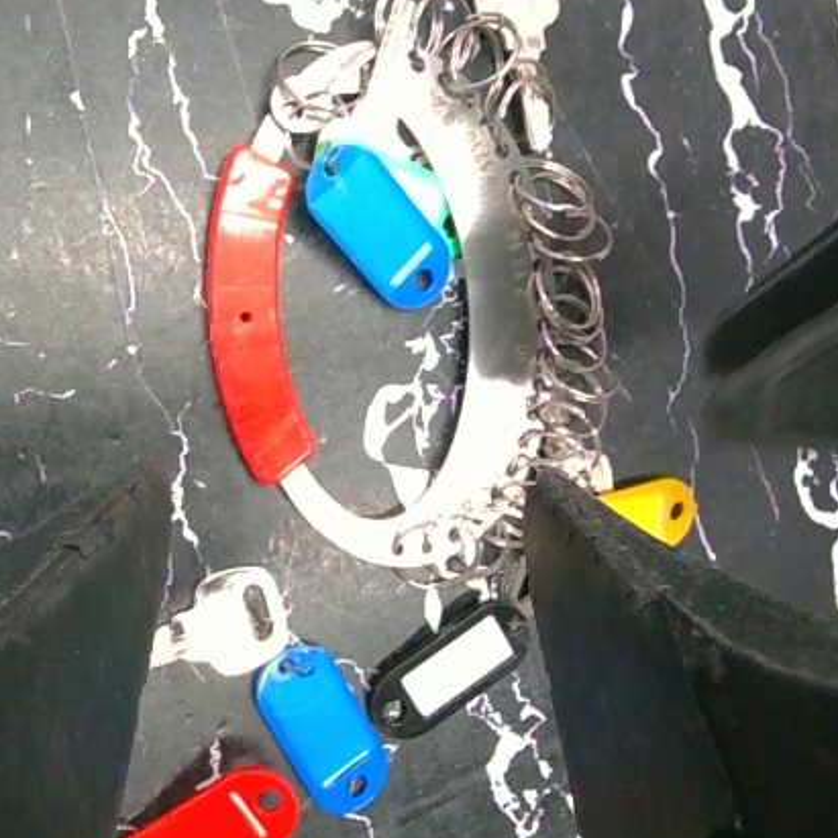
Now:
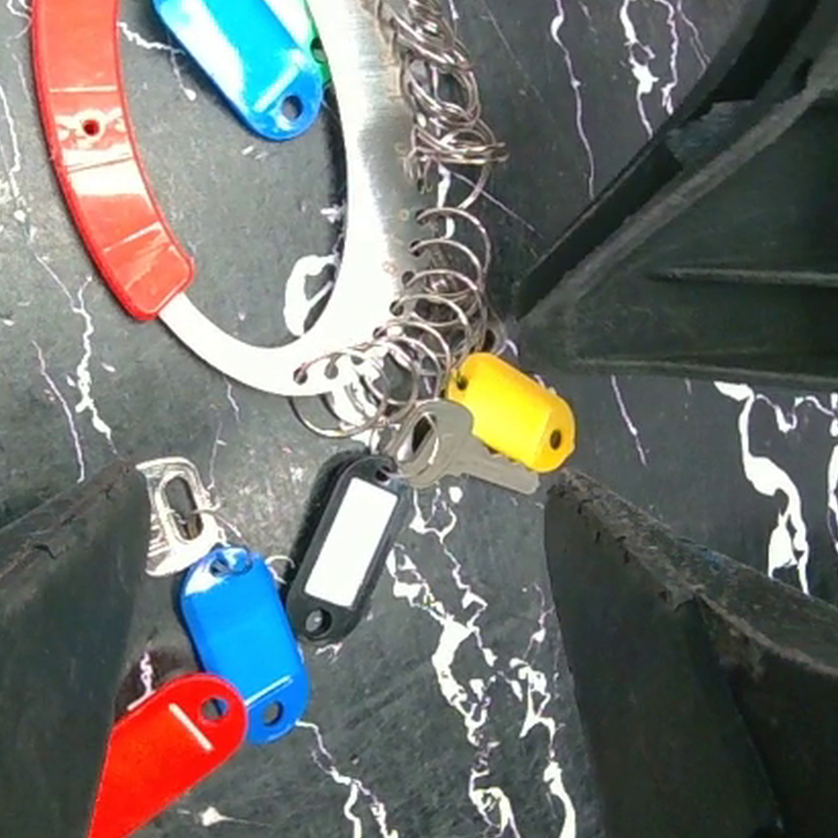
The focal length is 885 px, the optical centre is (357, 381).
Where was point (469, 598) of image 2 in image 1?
[529, 711]
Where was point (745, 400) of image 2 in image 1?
out of view
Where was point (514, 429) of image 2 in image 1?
hidden
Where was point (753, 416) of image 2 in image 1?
out of view
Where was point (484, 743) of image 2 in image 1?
out of view
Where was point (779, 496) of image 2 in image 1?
out of view
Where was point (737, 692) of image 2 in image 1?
on the gripper
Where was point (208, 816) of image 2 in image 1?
out of view
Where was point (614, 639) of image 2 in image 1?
on the gripper
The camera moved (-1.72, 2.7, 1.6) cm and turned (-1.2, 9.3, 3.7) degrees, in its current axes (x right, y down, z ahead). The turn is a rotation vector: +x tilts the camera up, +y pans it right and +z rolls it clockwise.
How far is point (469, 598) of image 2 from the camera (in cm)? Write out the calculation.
In image 1: (529, 711)
Lens distortion: small
With the camera's turn undone = (529, 711) rotated by (1.2, -9.3, -3.7) degrees = (402, 677)
Shift in y = 677 - 598 = 79 px
Pixels from centre = 677 - 381 = 296 px
Depth = (focal length * move down - pixels from centre * move ahead) / shift = (885 * 2.7 - 296 * 1.6) / 79 = (2389.5 - 473.6) / 79 = 1915.9 / 79 = 24.3 cm
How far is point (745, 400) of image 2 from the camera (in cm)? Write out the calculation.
In image 1: out of view, so can't triangulate
Depth ≈ 29.5 cm
